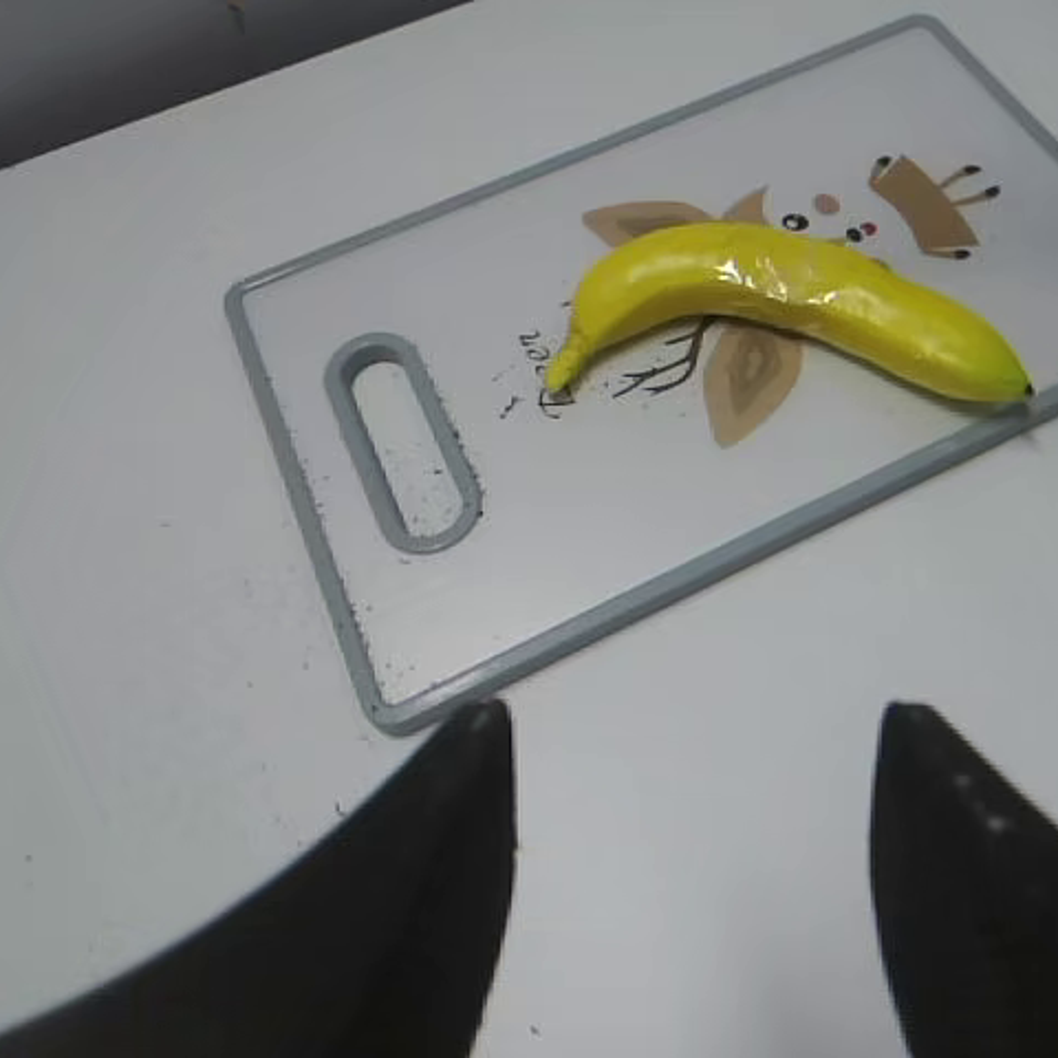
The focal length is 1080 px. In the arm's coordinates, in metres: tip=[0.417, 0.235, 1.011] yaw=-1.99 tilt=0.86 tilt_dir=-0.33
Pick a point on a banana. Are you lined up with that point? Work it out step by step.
Banana: at (772, 276)
Where the gripper would land if lowered straight down: (755, 981)
Offset right in the image: about 0.012 m
Offset up in the image: about 0.240 m
Image right, in the arm's axes = (cos(yaw), sin(yaw)) = (cos(-1.99), sin(-1.99)) = (-0.407, -0.913)
Image up, in the arm's axes = (-sin(yaw), cos(yaw)) = (0.913, -0.407)
Move = offset right * image right + offset up * image up = 0.012 * (-0.407, -0.913) + 0.240 * (0.913, -0.407) = (0.214, -0.109) m
New position = tip + move = (0.417, 0.235) + (0.214, -0.109) = (0.631, 0.126) m
Distance to move = sqrt(0.214^2 + (-0.109)^2) = 0.240 m
Lined up (within 0.02 m)? 0.240 >= 0.02, so no
